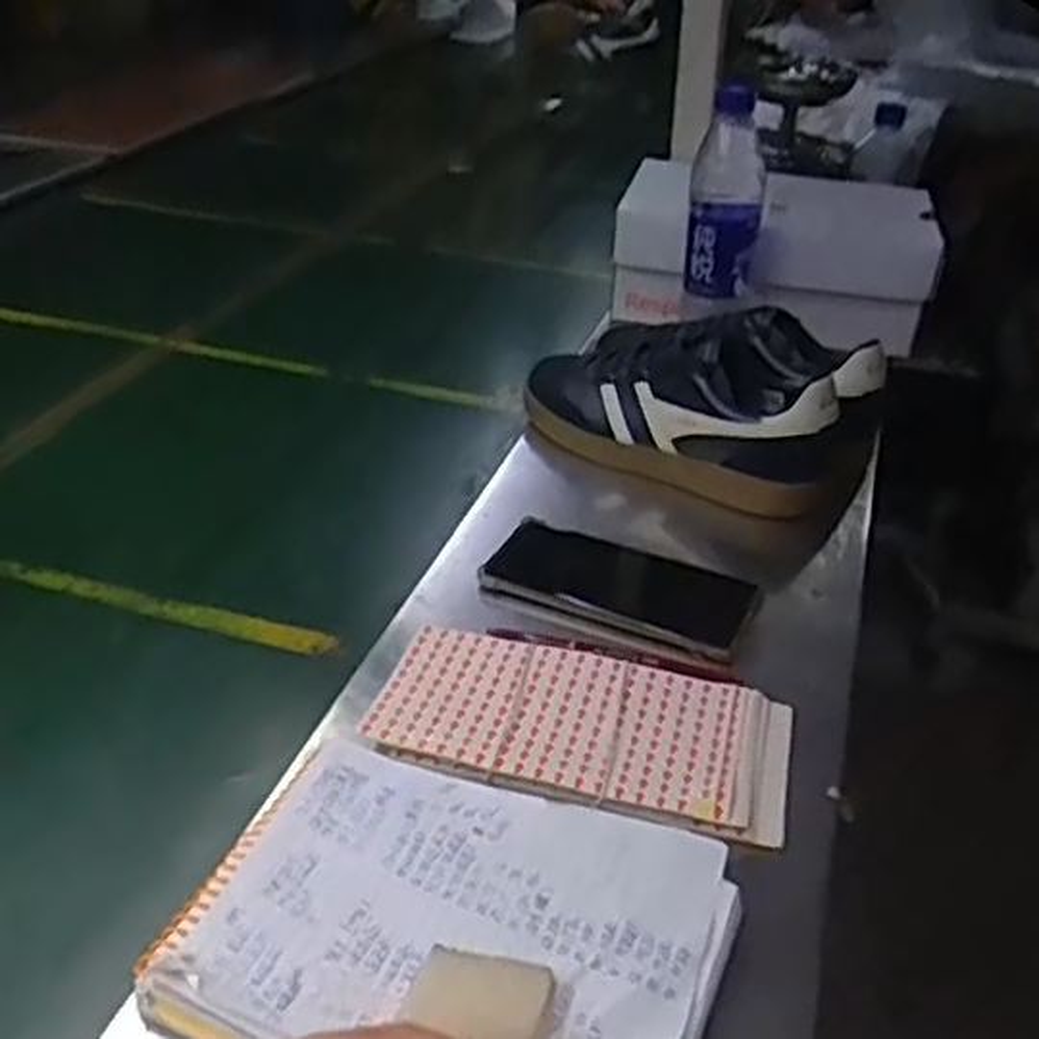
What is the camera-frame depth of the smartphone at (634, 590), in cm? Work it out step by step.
Opposite edges: (492, 552), (745, 627)
Real size across the line of sight ≈ 16.2 cm
Size in the image = √((745 − 492)² + (627 − 552)²) = 264 px
Focal length ≈ 1080 px
Distance = focal length × real size / size in the image = 1080 × 16.2 / 264 = 66.3 cm
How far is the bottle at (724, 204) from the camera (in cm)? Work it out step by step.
Opposite edges: (738, 83), (716, 300)
Real size across the line of sight ≈ 18.1 cm
Size in the image = √((738 − 716)² + (300 − 83)²) = 218 px
Distance = focal length × real size / size in the image = 1080 × 18.1 / 218 = 89.7 cm
